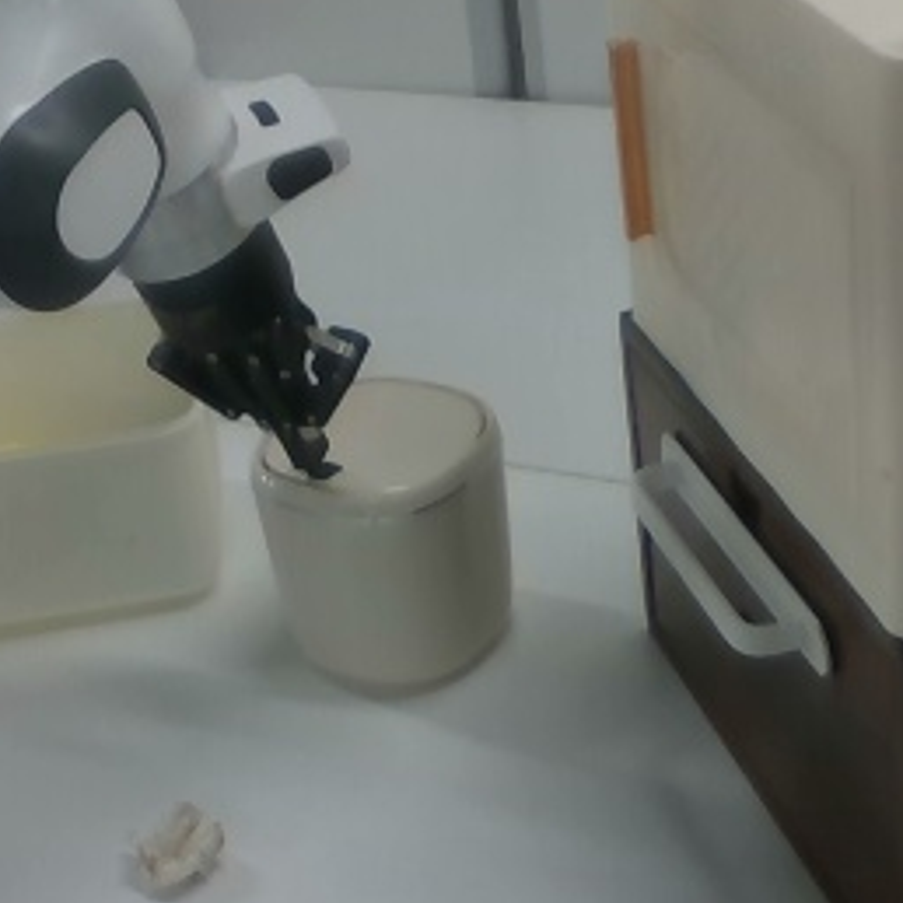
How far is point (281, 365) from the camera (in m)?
1.087
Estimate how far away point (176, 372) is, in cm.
112.4
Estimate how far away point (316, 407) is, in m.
1.105
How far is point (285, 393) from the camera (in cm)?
110.4
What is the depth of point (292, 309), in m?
1.061
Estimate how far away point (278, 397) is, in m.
1.101
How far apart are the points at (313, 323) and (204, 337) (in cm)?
6.1
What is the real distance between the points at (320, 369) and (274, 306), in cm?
4.8
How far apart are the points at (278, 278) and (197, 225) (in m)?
0.071
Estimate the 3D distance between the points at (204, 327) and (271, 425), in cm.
10.8
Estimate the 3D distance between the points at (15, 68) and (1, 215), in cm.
6.3
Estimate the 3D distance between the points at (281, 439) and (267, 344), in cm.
8.2
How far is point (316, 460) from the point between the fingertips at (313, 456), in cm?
1.2
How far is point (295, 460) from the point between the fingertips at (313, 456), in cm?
1.5
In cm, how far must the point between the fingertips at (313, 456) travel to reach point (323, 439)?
2.1
